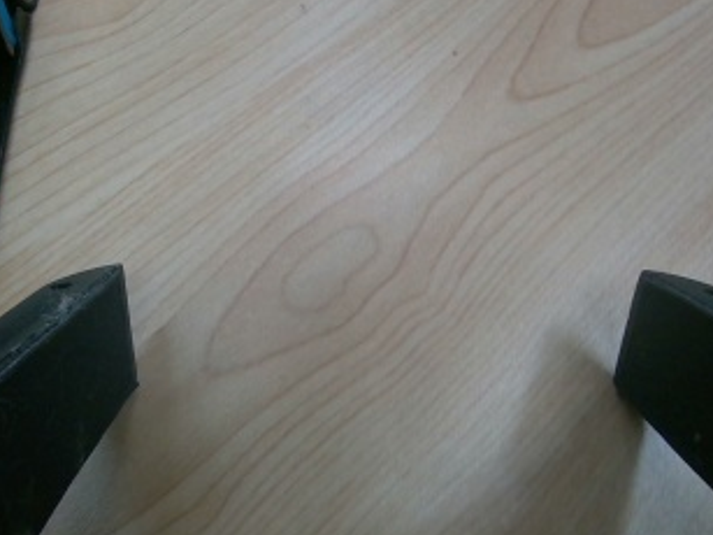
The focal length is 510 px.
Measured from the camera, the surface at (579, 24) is 143 mm away.
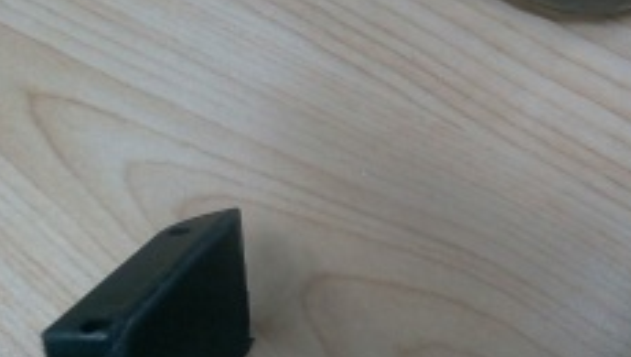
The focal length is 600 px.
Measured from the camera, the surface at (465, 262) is 104 mm away.
